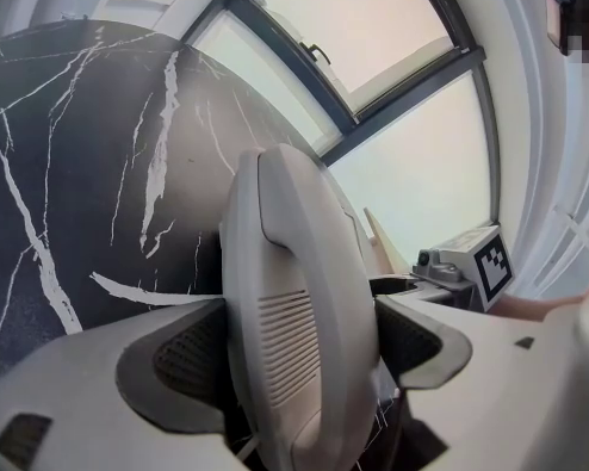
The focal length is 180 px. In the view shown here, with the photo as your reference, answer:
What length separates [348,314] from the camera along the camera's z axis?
8.2 centimetres

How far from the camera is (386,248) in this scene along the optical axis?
0.629m

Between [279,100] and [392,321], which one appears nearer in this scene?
[392,321]

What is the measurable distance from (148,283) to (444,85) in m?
1.194

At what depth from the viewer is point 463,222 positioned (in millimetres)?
1315

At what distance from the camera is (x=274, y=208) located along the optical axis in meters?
0.099

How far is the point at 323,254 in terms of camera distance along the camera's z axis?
0.085 meters

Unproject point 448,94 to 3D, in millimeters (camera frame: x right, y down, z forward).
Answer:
(870, -769, 618)

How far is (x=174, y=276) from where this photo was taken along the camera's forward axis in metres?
0.101

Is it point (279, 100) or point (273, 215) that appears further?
point (279, 100)

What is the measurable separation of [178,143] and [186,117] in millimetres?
55

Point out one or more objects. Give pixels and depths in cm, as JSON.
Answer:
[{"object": "handset", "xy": [297, 298], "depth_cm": 10.7}]

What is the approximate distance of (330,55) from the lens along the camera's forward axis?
1.924ft

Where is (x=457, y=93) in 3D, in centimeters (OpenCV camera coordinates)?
(93.3, -78.6, 60.1)

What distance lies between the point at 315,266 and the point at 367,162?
108.5 cm

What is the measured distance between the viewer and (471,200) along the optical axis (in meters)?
1.133

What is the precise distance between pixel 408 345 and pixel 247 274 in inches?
3.58

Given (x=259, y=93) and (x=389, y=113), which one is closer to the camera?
(x=259, y=93)
